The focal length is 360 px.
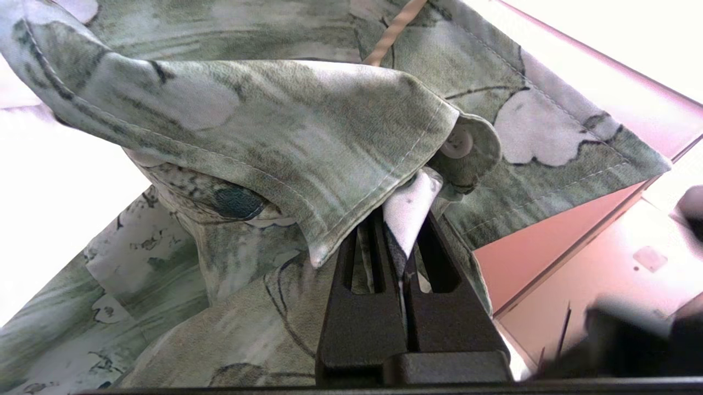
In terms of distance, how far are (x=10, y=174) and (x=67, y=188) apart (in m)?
0.071

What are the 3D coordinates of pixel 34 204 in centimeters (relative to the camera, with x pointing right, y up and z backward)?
(-47.9, -0.1, -53.0)

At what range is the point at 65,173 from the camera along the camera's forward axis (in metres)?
0.611

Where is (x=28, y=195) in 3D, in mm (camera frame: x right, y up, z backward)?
(-491, 13, -534)

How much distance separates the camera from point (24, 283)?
0.445m

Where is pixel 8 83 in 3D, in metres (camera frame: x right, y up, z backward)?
(-0.581, 0.204, -0.596)

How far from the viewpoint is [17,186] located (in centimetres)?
53.3

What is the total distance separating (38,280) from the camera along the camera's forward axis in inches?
17.97

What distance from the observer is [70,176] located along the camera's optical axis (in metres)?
0.612

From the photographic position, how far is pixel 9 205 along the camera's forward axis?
0.505 m

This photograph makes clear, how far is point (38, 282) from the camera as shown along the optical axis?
17.96 inches

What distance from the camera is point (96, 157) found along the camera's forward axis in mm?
695

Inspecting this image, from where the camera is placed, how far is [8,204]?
1.653 feet
